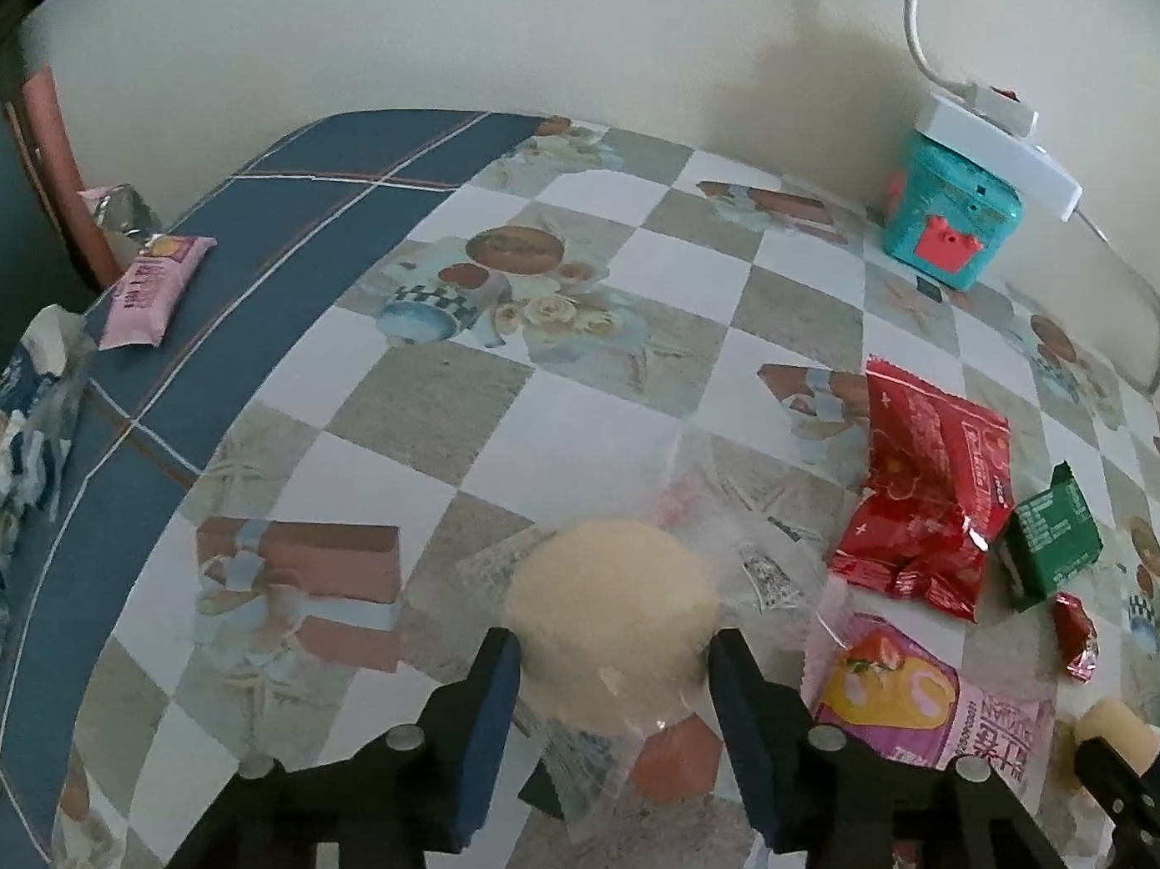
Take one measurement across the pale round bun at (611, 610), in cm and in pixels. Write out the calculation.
Actual span ≈ 6.3 cm
Edges: (584, 730), (632, 520)
Span in the image = sqrt((632 - 584)^2 + (730 - 520)^2) = 215 px
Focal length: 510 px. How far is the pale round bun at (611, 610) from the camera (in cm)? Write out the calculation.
Depth = focal length * actual span / span in the image = 510 * 6.3 / 215 = 14.9 cm
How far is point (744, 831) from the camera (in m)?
0.130
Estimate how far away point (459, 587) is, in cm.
15.9
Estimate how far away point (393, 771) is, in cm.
6.9
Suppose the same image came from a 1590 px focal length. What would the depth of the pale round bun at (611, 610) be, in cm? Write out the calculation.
Depth = focal length * actual span / span in the image = 1590 * 6.3 / 215 = 46.6 cm
